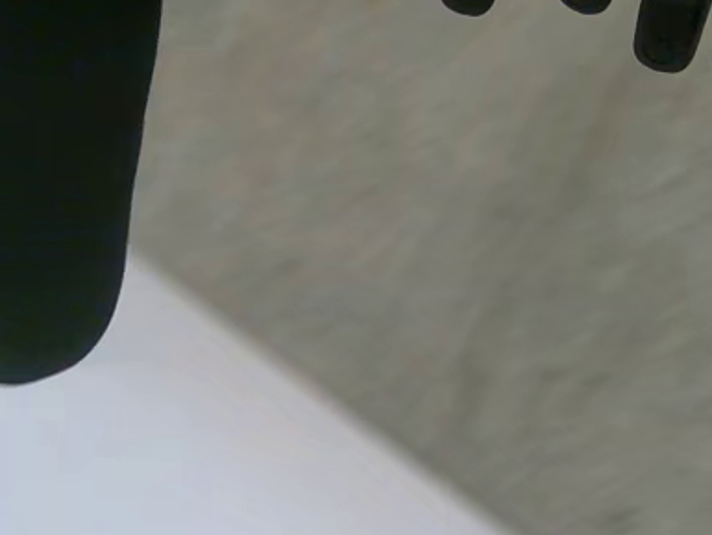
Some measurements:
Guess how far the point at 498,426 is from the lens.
~678 mm

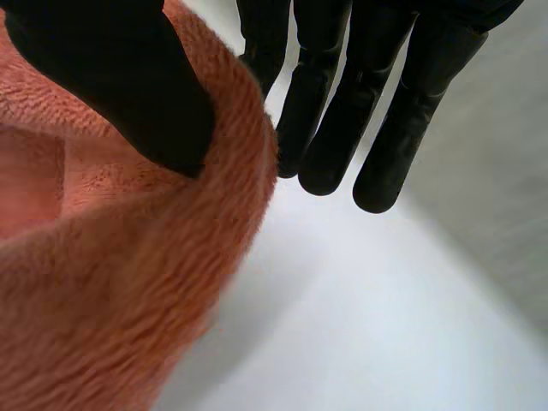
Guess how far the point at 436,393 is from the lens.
~325 mm

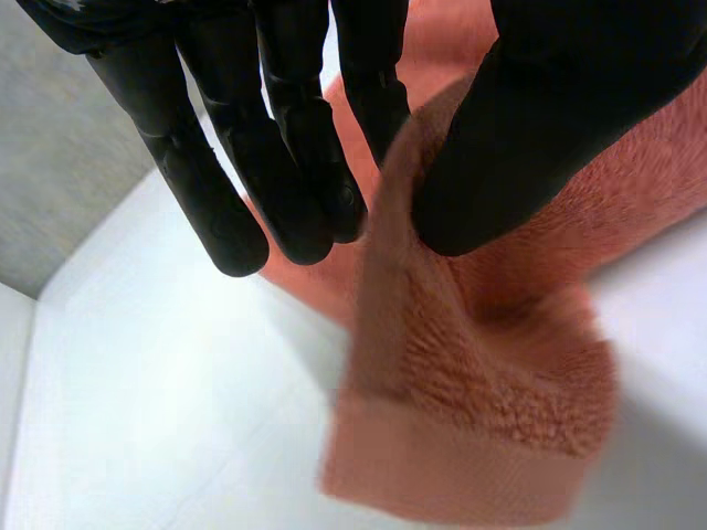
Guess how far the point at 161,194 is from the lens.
~538 mm

